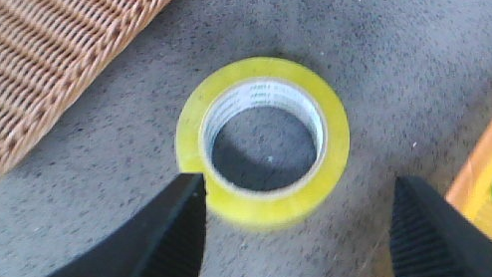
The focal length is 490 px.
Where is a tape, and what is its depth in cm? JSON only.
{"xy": [251, 83], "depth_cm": 33.4}
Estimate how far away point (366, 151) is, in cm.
36.7
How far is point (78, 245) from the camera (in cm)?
32.9
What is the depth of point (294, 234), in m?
0.341
